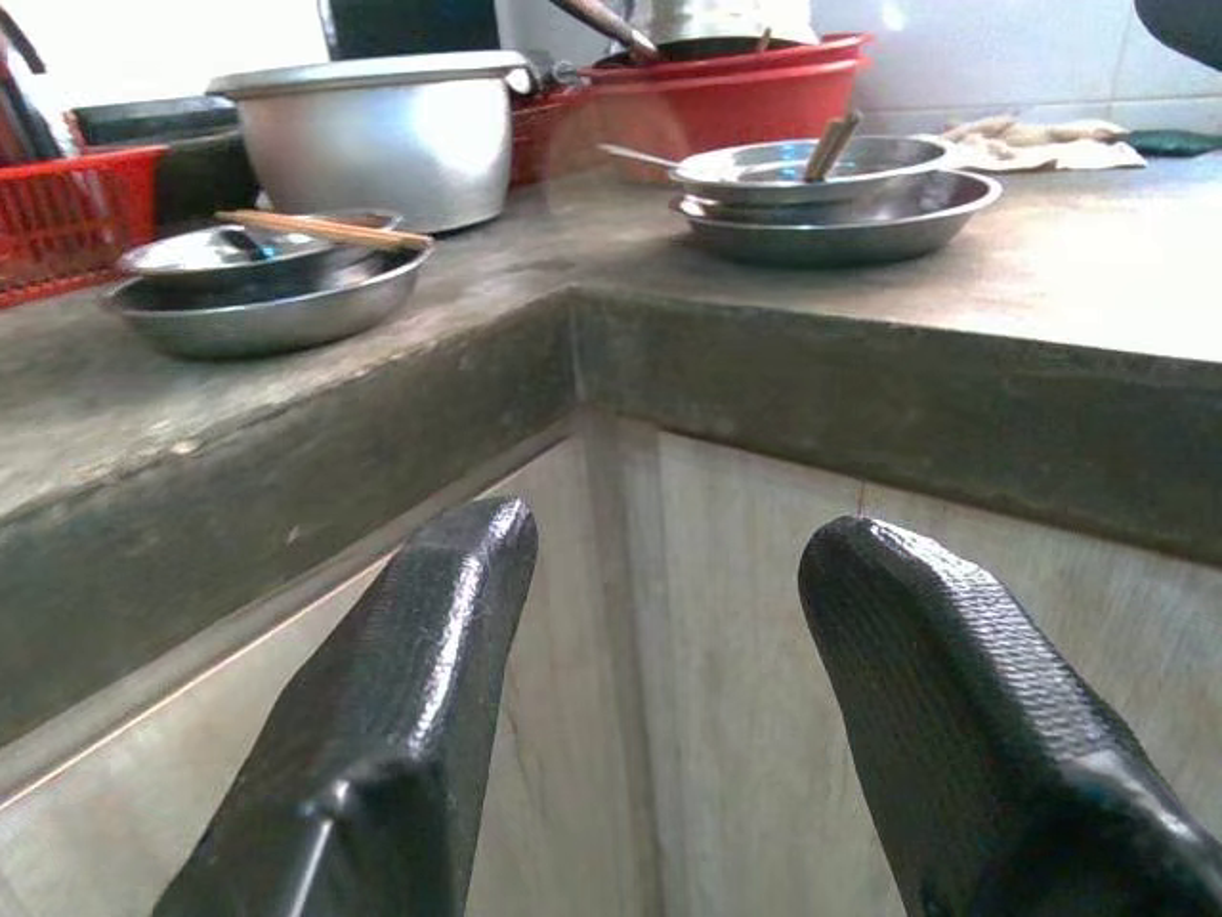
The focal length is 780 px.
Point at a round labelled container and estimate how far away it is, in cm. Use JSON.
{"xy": [673, 119], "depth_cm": 66.6}
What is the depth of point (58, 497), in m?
0.258
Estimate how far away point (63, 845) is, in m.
0.285
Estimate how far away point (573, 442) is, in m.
0.473
